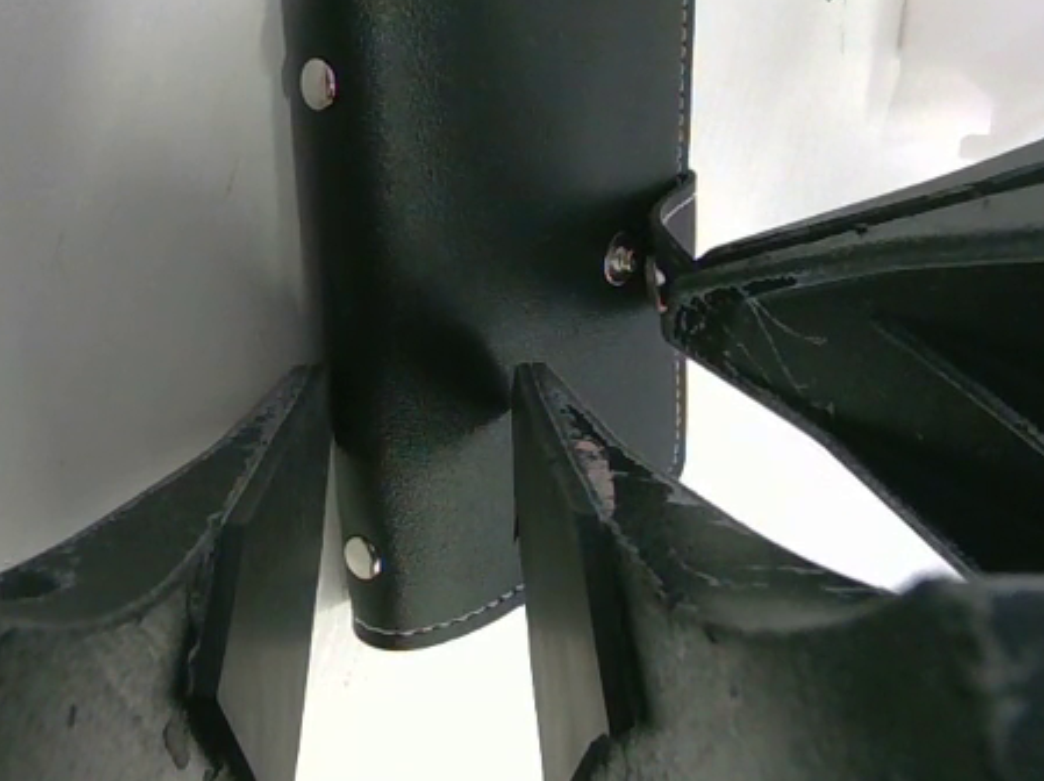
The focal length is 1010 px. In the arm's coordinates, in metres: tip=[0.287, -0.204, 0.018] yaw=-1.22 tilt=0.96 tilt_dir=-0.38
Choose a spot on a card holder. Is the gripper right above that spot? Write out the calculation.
Card holder: pixel (498, 163)
Where the gripper would land: (416, 384)
Error right in the picture ≈ 0.015 m
Error up in the picture ≈ 0.032 m
Picture right, in the arm's axes = (cos(yaw), sin(yaw)) = (cos(-1.22), sin(-1.22)) = (0.344, -0.939)
Picture up, in the arm's axes = (-sin(yaw), cos(yaw)) = (0.939, 0.344)
Move = error right × picture right + error up × picture up = 0.015 × (0.344, -0.939) + 0.032 × (0.939, 0.344) = (0.035, -0.003) m
Target = tip + move = (0.287, -0.204) + (0.035, -0.003) = (0.322, -0.207) m
Distance to move = √(0.035² + (-0.003)²) = 0.035 m
Lined up (within 0.02 m)? 0.035 ≥ 0.02, so no
